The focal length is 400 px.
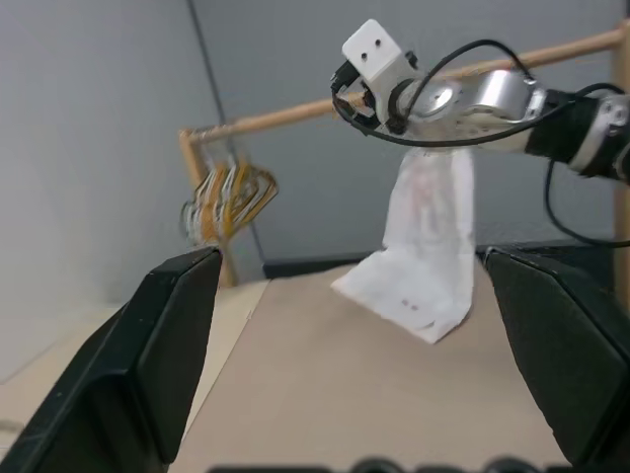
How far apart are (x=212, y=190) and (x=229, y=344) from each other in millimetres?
281

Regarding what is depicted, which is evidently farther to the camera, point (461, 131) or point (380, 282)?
point (380, 282)

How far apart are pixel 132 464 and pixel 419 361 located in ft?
1.40

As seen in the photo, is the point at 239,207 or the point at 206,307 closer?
the point at 206,307

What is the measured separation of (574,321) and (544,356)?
0.01 metres

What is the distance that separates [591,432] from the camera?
0.07m

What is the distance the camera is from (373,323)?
0.56 meters

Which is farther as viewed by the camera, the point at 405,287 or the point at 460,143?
the point at 405,287

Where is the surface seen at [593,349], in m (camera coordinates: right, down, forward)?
(0.046, 0.019, 0.065)

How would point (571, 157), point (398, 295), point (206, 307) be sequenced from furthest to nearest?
1. point (398, 295)
2. point (571, 157)
3. point (206, 307)

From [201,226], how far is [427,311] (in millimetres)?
392

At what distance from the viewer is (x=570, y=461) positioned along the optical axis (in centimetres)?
7.2

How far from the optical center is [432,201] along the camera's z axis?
65.0 centimetres

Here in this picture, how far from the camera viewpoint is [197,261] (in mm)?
89

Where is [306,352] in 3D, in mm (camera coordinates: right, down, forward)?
(-11, 153, 522)

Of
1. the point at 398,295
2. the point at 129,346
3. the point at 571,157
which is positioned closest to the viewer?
the point at 129,346

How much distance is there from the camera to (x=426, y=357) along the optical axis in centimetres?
45.7

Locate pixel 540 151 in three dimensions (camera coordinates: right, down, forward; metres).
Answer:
(0.193, -0.073, 0.338)

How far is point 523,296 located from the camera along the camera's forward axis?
89 mm

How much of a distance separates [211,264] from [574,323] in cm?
7.6

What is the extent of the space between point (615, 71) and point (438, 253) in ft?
1.12

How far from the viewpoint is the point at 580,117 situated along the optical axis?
0.31m

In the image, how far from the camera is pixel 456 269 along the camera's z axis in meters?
0.60
